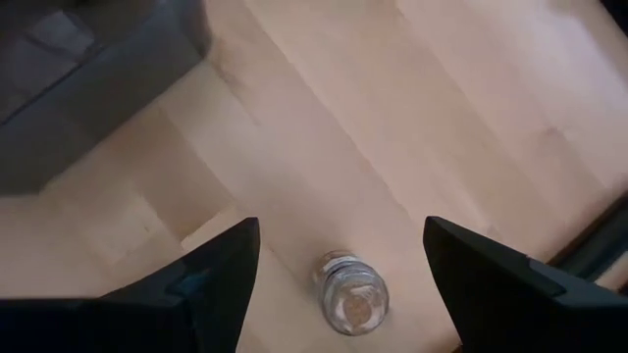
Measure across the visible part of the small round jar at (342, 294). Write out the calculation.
True span ≈ 4.0 cm
Edges: (319, 300), (385, 284)
Span in the image = √((385 - 319)² + (300 - 284)²) = 68 px
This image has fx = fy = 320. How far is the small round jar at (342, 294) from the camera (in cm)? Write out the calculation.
Distance = focal length × true span / span in the image = 320 × 4.0 / 68 = 18.8 cm
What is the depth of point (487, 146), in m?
0.254
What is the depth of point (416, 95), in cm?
25.0
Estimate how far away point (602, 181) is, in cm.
26.2
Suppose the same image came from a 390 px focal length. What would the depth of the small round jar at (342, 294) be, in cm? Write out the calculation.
Distance = focal length × true span / span in the image = 390 × 4.0 / 68 = 22.9 cm
